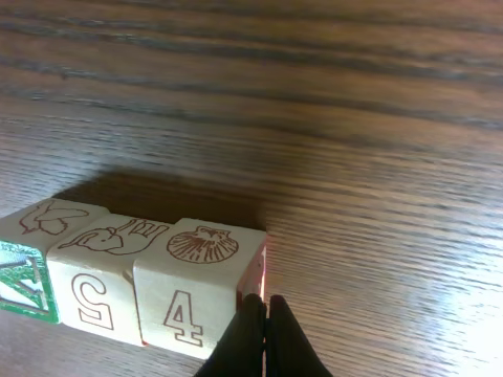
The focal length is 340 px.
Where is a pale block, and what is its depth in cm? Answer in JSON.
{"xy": [90, 260], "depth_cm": 9.7}
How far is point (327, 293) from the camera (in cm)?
11.4
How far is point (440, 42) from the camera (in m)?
0.082
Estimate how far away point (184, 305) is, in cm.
9.1
